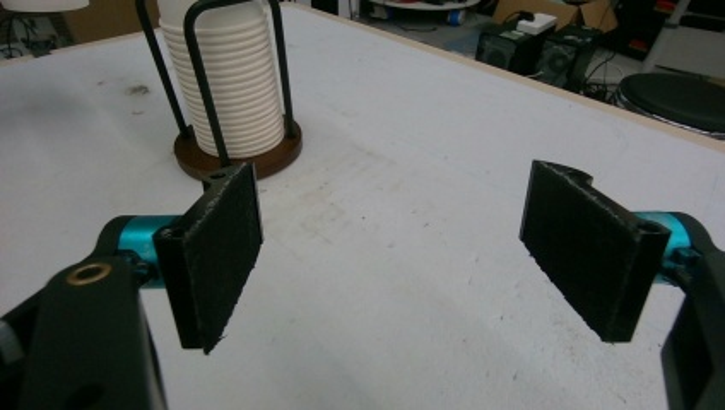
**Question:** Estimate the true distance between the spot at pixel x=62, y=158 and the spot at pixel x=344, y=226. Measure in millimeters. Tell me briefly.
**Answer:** ~253 mm

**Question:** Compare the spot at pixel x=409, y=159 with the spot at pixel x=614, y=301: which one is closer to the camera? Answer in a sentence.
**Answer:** The spot at pixel x=614, y=301 is the nearer one.

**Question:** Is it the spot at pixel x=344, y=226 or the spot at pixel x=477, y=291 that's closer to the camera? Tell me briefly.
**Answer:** the spot at pixel x=477, y=291

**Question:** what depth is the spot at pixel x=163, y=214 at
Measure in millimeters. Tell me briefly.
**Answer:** Approximately 263 mm.

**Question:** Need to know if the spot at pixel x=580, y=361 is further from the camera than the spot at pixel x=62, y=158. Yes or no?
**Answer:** no

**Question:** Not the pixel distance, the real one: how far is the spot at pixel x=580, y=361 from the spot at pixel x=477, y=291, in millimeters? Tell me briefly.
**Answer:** Best guess: 61 mm.

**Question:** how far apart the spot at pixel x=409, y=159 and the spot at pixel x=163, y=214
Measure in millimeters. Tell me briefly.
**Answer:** Somewhere around 197 mm.

